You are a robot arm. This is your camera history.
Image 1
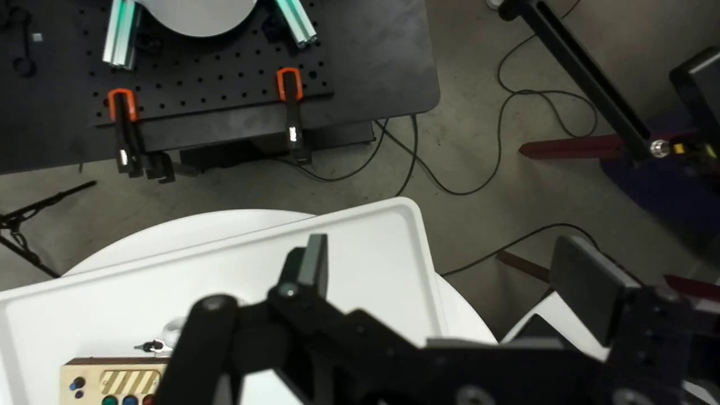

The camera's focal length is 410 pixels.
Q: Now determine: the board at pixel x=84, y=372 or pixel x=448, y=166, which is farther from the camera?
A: pixel x=448, y=166
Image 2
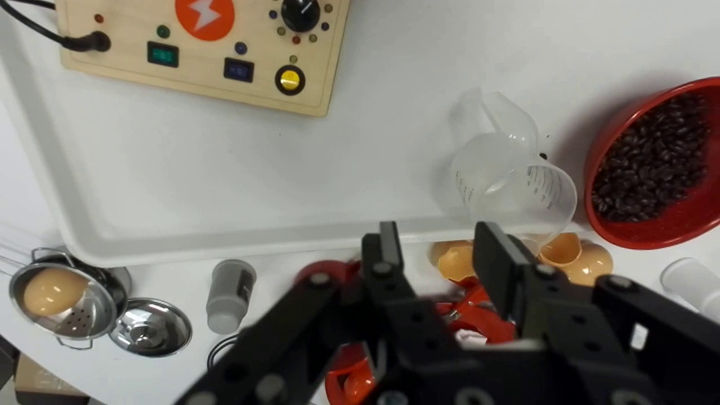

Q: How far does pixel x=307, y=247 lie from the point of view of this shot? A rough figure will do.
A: 39 cm
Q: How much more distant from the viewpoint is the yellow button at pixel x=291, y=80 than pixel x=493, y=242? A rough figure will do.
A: 15 cm
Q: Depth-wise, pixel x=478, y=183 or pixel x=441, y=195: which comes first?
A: pixel x=478, y=183
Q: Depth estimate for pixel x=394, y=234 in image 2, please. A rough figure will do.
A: 16 cm
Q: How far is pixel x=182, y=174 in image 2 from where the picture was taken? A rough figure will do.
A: 37 cm
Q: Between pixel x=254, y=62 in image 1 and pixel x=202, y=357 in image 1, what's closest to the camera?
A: pixel x=202, y=357 in image 1
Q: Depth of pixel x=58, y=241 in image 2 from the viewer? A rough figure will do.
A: 39 cm
